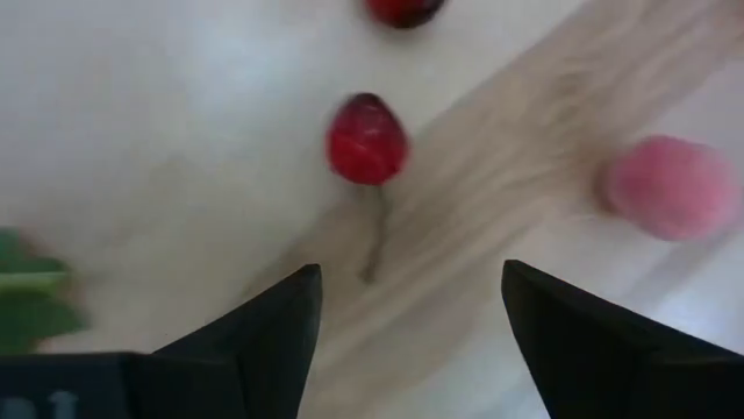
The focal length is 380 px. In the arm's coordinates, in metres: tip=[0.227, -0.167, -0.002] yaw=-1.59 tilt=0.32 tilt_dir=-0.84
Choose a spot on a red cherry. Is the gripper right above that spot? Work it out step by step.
Red cherry: at (366, 139)
Spot straight below the gripper: (400, 269)
Error right in the picture ≈ -0.014 m
Error up in the picture ≈ 0.040 m
Picture right, in the arm's axes = (cos(yaw), sin(yaw)) = (cos(-1.59), sin(-1.59)) = (-0.019, -1.000)
Picture up, in the arm's axes = (-sin(yaw), cos(yaw)) = (1.000, -0.019)
Move = error right * picture right + error up * picture up = -0.014 * (-0.019, -1.000) + 0.040 * (1.000, -0.019) = (0.040, 0.013) m
New position = tip + move = (0.227, -0.167) + (0.040, 0.013) = (0.267, -0.154) m
Distance to move = sqrt(0.040^2 + 0.013^2) = 0.042 m
Lined up (within 0.02 m)? 0.042 >= 0.02, so no
